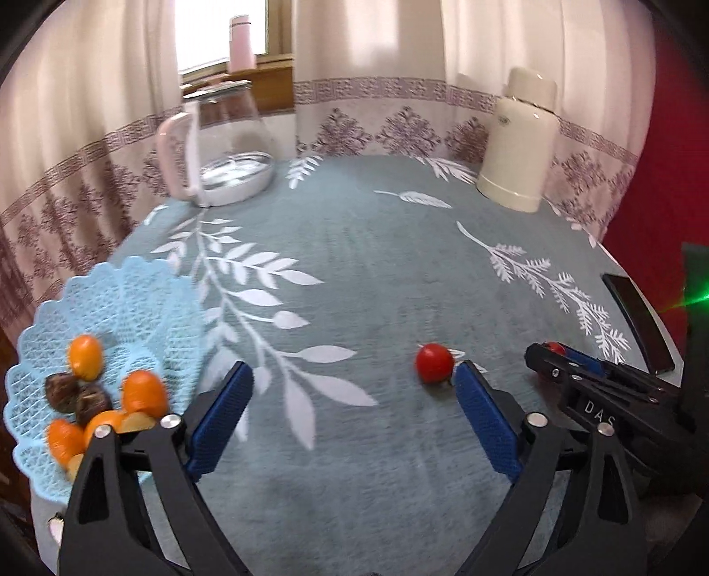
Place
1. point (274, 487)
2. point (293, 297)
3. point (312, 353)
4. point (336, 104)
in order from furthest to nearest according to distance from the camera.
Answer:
point (336, 104) → point (293, 297) → point (312, 353) → point (274, 487)

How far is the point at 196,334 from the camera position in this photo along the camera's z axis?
0.504ft

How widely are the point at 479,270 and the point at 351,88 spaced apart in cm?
47.0

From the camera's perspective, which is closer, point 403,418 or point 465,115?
point 403,418

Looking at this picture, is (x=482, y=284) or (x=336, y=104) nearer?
(x=482, y=284)

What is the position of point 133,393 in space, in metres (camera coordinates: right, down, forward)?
(-0.138, 0.065, 0.122)

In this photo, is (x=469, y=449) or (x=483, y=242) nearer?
(x=469, y=449)

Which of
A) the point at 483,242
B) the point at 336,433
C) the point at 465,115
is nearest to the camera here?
the point at 336,433

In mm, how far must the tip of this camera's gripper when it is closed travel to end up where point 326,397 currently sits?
55

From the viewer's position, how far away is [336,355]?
0.636 feet

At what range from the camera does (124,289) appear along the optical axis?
7.47 inches

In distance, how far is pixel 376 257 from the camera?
274 mm

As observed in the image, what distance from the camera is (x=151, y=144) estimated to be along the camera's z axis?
414 millimetres

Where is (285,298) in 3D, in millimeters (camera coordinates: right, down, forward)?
(-58, 7, 234)

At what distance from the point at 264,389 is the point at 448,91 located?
62.9 cm

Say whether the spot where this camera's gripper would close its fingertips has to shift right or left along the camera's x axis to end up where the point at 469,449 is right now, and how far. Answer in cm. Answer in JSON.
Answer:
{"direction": "right", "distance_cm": 7.4}

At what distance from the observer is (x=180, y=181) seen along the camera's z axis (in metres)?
0.316

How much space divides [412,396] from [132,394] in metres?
0.185

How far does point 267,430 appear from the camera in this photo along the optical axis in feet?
0.491

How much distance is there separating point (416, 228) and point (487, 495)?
278 mm

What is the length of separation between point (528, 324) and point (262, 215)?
331mm

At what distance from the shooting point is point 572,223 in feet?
1.168

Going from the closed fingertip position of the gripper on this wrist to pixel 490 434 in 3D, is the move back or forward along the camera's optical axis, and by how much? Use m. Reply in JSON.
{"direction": "back", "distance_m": 0.057}

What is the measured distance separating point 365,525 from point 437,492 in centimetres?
4.5

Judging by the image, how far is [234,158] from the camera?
0.390 meters

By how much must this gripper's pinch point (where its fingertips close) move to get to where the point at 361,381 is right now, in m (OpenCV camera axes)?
(0.007, 0.027, 0.048)

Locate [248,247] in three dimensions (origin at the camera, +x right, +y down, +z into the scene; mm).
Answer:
(-115, -48, 286)
